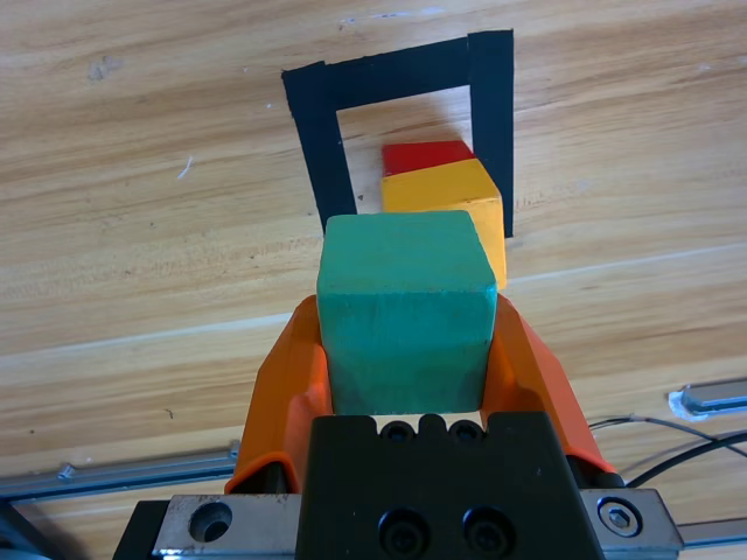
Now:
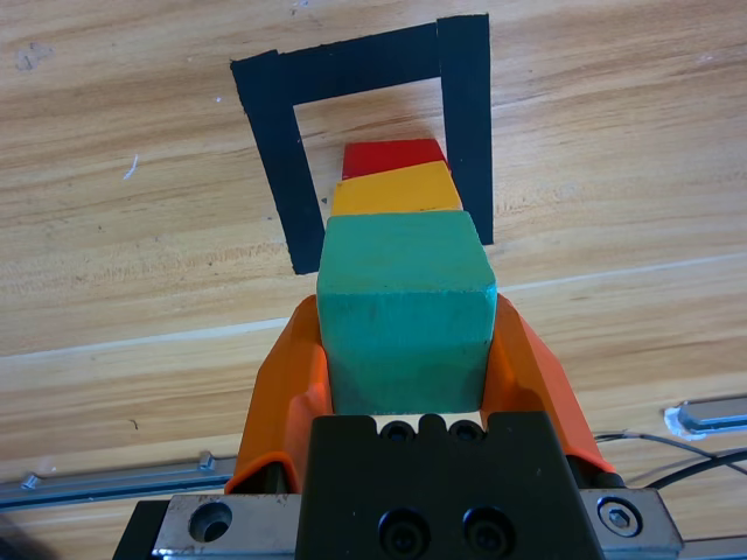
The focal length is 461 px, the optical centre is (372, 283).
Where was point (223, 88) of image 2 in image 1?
[274, 95]
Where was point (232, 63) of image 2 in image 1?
[284, 73]
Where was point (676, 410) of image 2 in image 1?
[679, 393]
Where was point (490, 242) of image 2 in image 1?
[510, 234]
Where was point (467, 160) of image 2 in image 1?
[491, 160]
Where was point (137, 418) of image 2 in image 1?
[172, 407]
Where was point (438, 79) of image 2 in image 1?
[467, 87]
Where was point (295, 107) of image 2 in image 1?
[338, 112]
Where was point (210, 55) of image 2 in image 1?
[264, 66]
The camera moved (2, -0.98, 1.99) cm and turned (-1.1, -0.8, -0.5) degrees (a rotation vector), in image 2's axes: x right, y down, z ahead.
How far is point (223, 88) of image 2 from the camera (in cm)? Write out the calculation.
In image 1: (274, 95)
Lens distortion: small
With the camera's turn undone = (274, 95) rotated by (1.1, 0.8, 0.5) degrees = (282, 84)
Parallax in x = 282 - 223 = 59 px
Pixels from centre = 282 - 372 = -90 px
Depth = (focal length * move right - pixels from centre * move ahead) / parallax = (461 * 2 - (-90) * 1.99) / 59 = (922 - (-179.1)) / 59 = 1101.1 / 59 = 18.7 cm
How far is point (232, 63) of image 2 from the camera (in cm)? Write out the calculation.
In image 1: (284, 73)
Lens distortion: small
With the camera's turn undone = (284, 73) rotated by (1.1, 0.8, 0.5) degrees = (292, 62)
Parallax in x = 292 - 232 = 60 px
Pixels from centre = 292 - 372 = -80 px
Depth = (focal length * move right - pixels from centre * move ahead) / parallax = (461 * 2 - (-80) * 1.99) / 60 = (922 - (-159.2)) / 60 = 1081.2 / 60 = 18.0 cm
